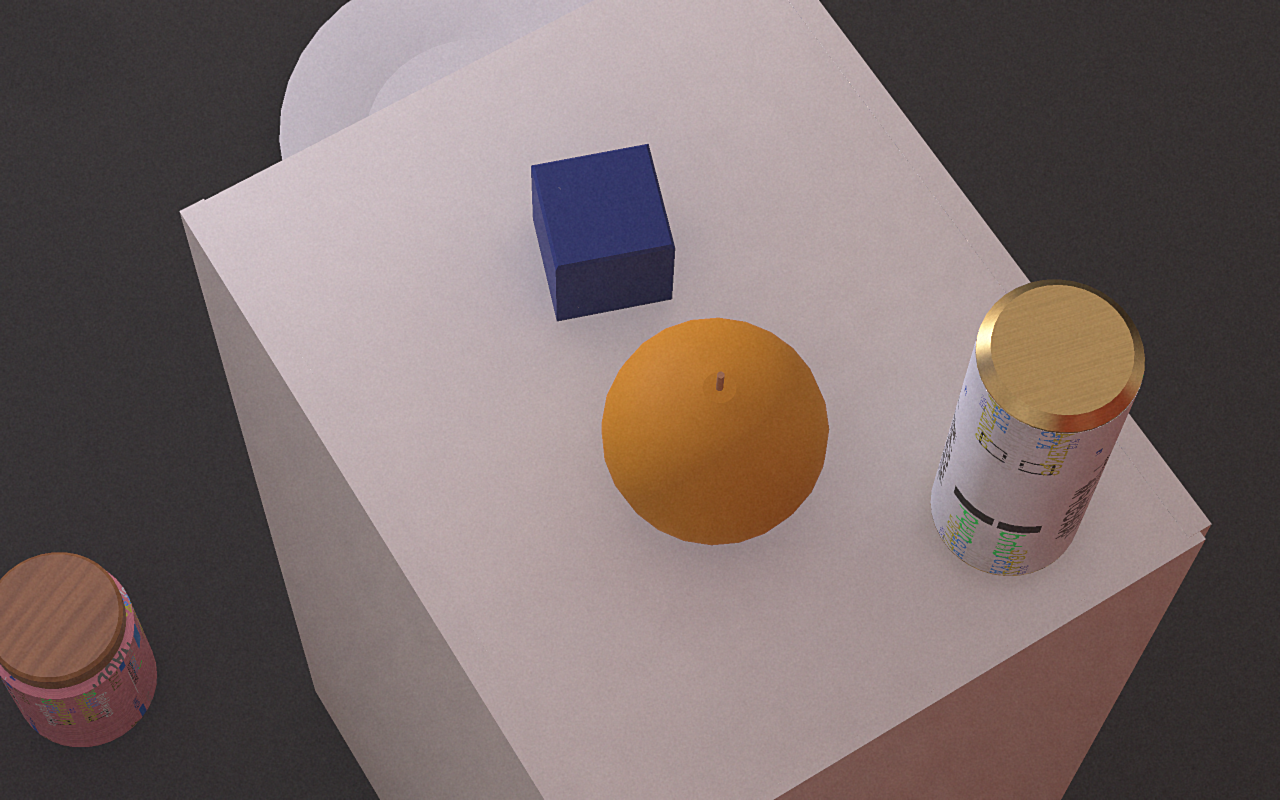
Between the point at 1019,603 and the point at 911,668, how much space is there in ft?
0.150

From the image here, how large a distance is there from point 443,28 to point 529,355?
74.2cm

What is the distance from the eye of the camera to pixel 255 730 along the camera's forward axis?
1.534 metres

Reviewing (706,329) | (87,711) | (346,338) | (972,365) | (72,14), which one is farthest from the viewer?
(72,14)

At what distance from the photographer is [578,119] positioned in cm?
105.0

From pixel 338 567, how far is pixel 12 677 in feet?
1.219

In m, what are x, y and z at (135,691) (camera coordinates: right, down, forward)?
(-0.273, 0.157, 1.498)

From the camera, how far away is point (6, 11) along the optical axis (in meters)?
1.722

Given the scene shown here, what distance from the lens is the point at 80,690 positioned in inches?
56.91

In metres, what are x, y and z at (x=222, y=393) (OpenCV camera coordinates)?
(-0.244, -0.004, 1.618)

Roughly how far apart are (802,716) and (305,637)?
0.534 m

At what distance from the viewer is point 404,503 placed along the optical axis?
984mm

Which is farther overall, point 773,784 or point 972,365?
point 773,784

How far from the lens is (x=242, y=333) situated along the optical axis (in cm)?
104.3

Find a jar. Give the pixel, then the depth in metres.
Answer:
(73, 650), 1.435 metres

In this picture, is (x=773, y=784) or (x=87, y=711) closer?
(x=773, y=784)

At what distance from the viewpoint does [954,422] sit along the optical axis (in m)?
0.918

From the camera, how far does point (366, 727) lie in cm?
138.2
